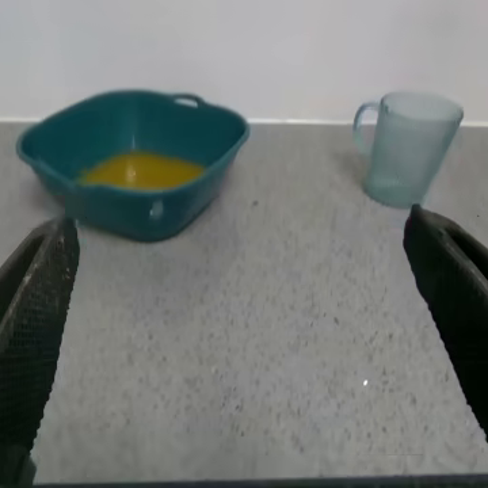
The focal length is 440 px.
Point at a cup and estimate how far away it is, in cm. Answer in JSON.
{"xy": [399, 156], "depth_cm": 46.7}
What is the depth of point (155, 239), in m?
0.444
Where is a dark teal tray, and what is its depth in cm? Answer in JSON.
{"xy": [164, 124], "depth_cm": 55.8}
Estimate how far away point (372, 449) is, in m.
0.288
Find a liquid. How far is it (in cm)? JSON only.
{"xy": [137, 170], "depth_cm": 55.6}
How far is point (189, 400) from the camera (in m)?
0.314
